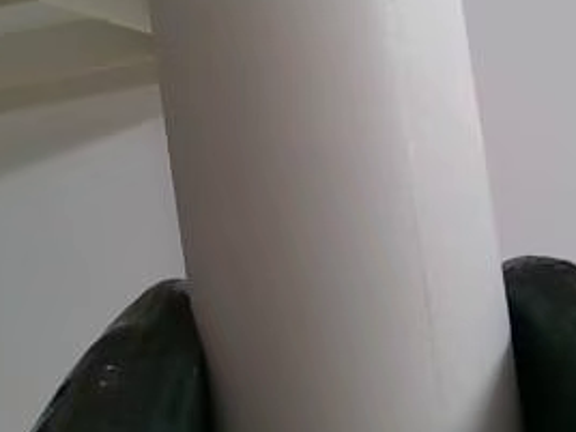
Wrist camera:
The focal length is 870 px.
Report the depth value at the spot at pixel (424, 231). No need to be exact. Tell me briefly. The distance from the camera to the spot at pixel (424, 231) is 0.08 meters.
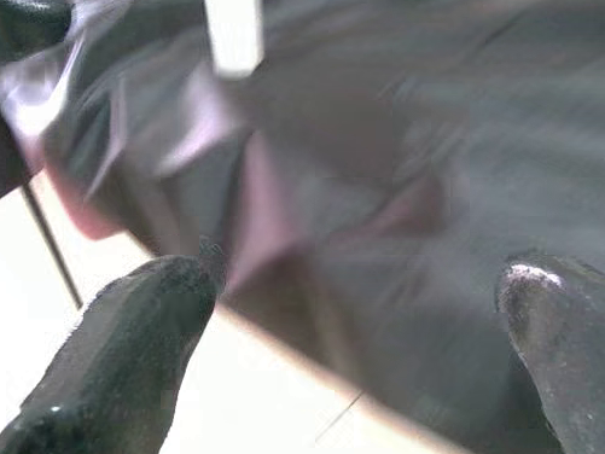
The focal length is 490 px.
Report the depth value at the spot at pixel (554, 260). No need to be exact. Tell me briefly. The distance from the camera to the spot at pixel (554, 260) is 0.09 meters.
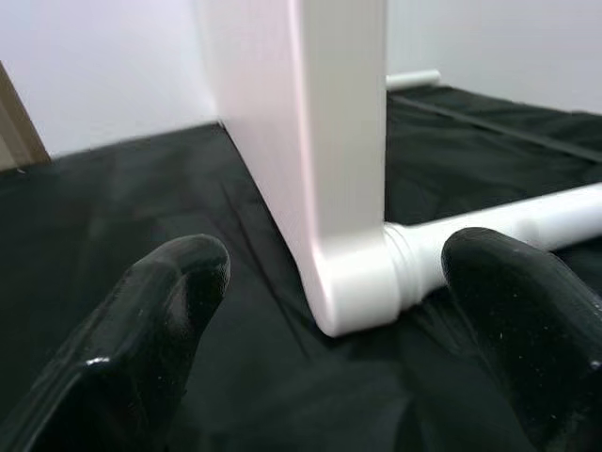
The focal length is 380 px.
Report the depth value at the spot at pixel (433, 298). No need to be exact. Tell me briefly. The distance from the camera to the spot at pixel (433, 298) is 0.20 meters.
